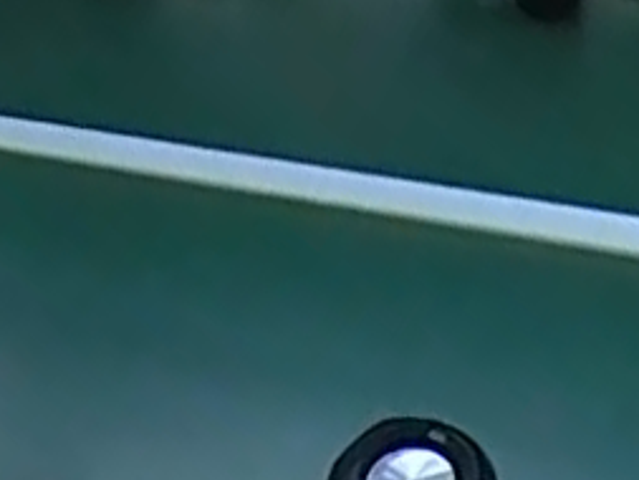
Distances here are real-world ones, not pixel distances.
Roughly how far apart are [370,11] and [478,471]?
109.4cm

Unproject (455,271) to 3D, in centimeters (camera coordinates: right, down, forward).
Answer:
(11.7, 2.7, 121.3)

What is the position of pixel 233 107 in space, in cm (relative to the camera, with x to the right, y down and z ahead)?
(-9.7, -14.9, 159.7)

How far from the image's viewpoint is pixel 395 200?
1165 mm

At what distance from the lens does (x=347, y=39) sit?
157.6 centimetres

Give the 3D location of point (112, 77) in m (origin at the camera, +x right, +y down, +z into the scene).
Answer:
(-0.228, -0.179, 1.558)

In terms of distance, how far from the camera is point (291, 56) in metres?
1.589

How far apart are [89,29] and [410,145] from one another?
1.249 feet

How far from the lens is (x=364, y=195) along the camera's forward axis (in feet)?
3.830

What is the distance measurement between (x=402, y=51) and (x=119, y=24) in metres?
0.315

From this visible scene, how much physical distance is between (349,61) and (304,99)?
0.222 feet

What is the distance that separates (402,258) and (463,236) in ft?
0.335

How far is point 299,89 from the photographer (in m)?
1.601

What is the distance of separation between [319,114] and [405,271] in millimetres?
366

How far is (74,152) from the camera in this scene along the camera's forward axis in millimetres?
1188

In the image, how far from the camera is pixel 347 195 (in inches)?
45.91

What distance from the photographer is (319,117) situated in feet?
5.274

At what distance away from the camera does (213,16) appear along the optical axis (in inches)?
61.42
